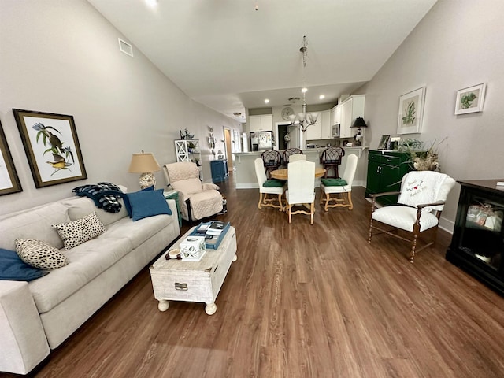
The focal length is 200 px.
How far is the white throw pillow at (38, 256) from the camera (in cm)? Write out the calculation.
Endpoints: (15, 244), (67, 263)
Real size ≈ 40.2 cm
Size in pixels = sqrt((67 - 15)^2 + (263 - 244)^2) = 55 px
Distance = focal length * real size / size in pixels = 200 * 40.2 / 55 = 146.2 cm
